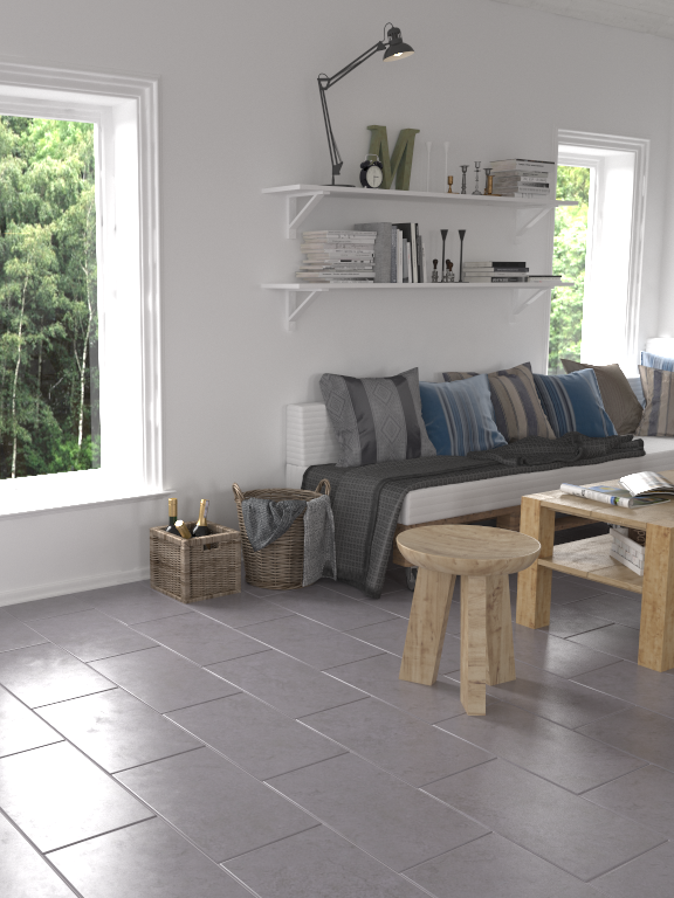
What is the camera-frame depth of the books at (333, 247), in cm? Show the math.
Opposite edges: (301, 247), (373, 248)
Real size parallel to the image plane: about 32.9 cm
Size in pixels = sqrt((373 - 301)^2 + (248 - 247)^2) = 72 px
Focal length: about 1040 px
Distance = focal length * real size / size in pixels = 1040 * 32.9 / 72 = 475.2 cm
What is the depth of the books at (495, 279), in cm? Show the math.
Opposite edges: (465, 279), (527, 279)
Real size parallel to the image plane: about 31.5 cm
Size in pixels = 527 - 465 = 62 px
Distance = focal length * real size / size in pixels = 1040 * 31.5 / 62 = 528.4 cm
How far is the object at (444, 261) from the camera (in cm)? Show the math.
Opposite edges: (444, 228), (443, 282)
Real size parallel to the image plane: about 26.4 cm
Size in pixels = sqrt((444 - 443)^2 + (282 - 228)^2) = 54 px
Distance = focal length * real size / size in pixels = 1040 * 26.4 / 54 = 508.4 cm
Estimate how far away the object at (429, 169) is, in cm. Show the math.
Opposite edges: (429, 141), (429, 191)
Real size parallel to the image plane: about 24.4 cm
Size in pixels = 191 - 141 = 50 px
Distance = focal length * real size / size in pixels = 1040 * 24.4 / 50 = 507.5 cm
